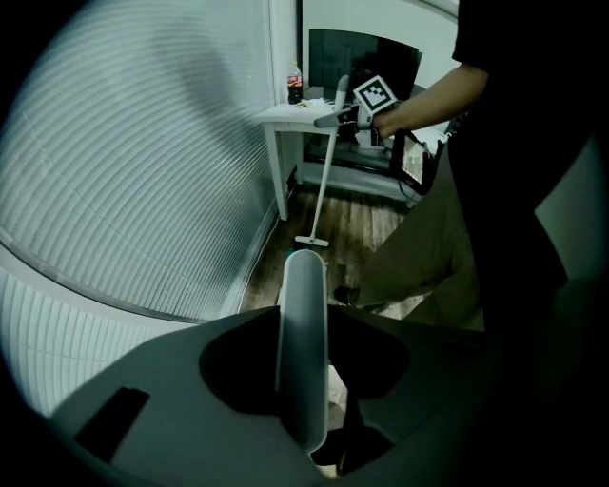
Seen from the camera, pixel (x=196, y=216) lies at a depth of 17.2 in.
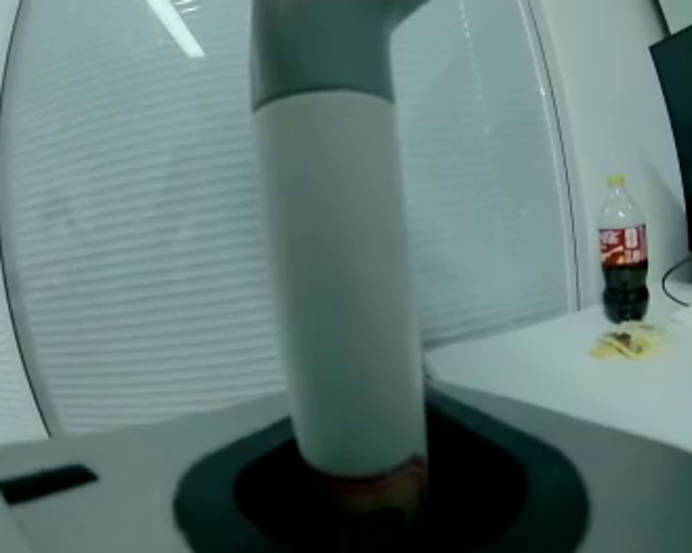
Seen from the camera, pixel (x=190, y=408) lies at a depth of 22.3 in.
